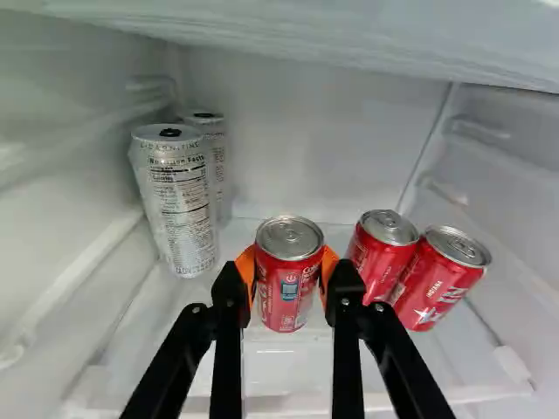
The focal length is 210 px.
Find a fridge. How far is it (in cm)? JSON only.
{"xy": [416, 109], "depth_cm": 28.8}
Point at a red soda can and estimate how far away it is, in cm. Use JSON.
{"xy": [385, 237], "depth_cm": 18.0}
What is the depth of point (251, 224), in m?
0.352
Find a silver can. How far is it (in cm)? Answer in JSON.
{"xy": [168, 154], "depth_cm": 16.4}
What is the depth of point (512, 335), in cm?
20.8
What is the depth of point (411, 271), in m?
0.195
